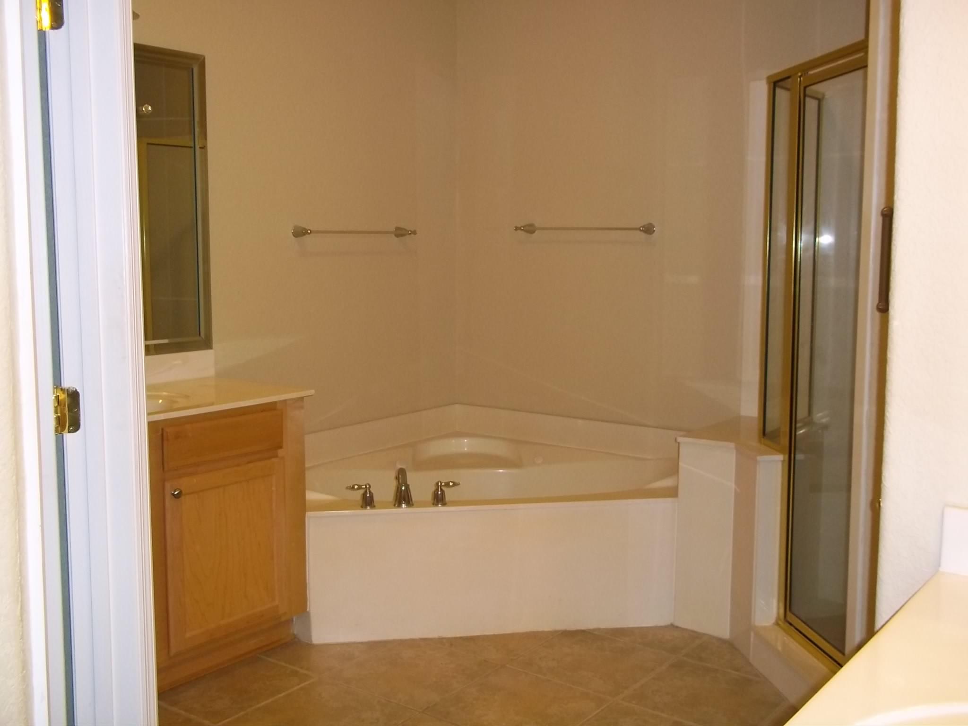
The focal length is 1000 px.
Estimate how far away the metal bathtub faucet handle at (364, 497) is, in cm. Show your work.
Opposite edges: (346, 489), (371, 489)
Real span ≈ 9.0 cm
Span in the image = 371 − 346 = 25 px
Distance = focal length × real span ÷ span in the image = 1000 × 9.0 ÷ 25 = 360.0 cm
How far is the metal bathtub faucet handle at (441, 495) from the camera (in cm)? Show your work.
Opposite edges: (449, 480), (432, 506)
Real span ≈ 11.0 cm
Span in the image = √((449 − 432)² + (506 − 480)²) = 31 px
Distance = focal length × real span ÷ span in the image = 1000 × 11.0 ÷ 31 = 354.8 cm
